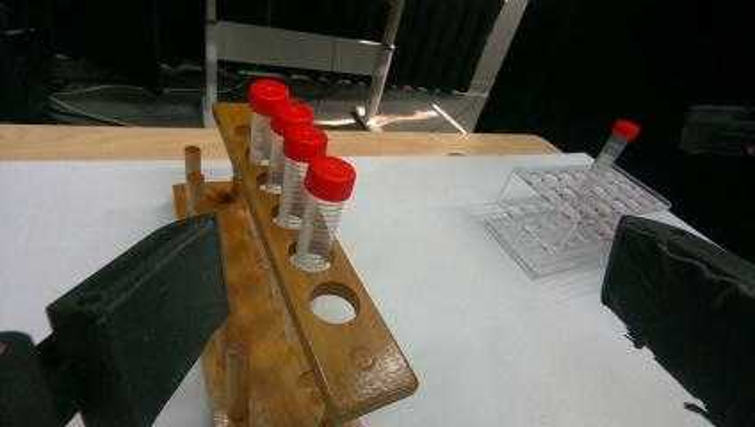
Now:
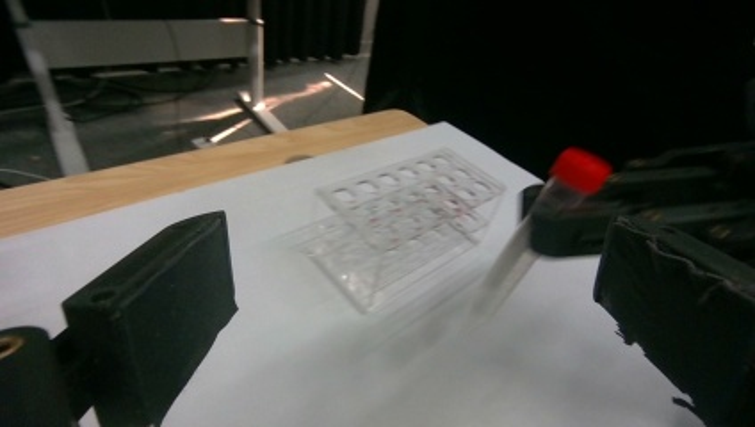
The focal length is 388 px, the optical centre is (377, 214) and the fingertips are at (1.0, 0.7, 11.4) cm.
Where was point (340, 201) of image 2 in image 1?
[536, 181]
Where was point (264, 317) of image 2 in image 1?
[450, 259]
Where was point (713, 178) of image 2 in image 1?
out of view
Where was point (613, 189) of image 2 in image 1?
out of view
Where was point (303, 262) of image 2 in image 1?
[481, 230]
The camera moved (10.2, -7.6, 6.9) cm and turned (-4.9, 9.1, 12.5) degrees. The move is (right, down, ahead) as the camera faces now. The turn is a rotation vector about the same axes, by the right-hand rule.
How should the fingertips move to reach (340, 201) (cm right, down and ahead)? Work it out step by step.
Match in image 1: (536, 181)
Lens distortion: small
With the camera's turn undone = (536, 181) rotated by (4.9, -9.1, -12.5) degrees = (456, 124)
Disparity in x = 456 - 340 = 116 px
Pixels from centre = 456 - 377 = 79 px
Depth = (focal length * move right - pixels from centre * move ahead) / disparity = (388 * 10.2 - 79 * 6.9) / 116 = (3957.6 - 545.1) / 116 = 3412.5 / 116 = 29.4 cm
Right of the camera = (x - centre x) * depth / focal length = (340 - 377) * 29.4 / 388 = -2.8 cm
Down from the camera = (y - centre y) * depth / focal length = (201 - 214) * 29.4 / 388 = -1.0 cm
From the fingertips = (right, down, depth) - fingertips = (-2.8, -1.0, 29.4) - (1.0, 0.7, 11.4) = (-3.8, -1.7, 18.0) cm
Would the fingertips close on that exact spot? no
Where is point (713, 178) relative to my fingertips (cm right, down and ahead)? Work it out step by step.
Match in image 1: out of view, so can't triangulate
Depth: about 18.3 cm
Right of the camera: about 16.0 cm
Down from the camera: about -1.7 cm
From the fingertips = (right, down, depth) - fingertips = (16.0, -1.7, 18.3) - (1.0, 0.7, 11.4) = (15.0, -2.4, 6.9) cm
Would the fingertips close on that exact spot? no
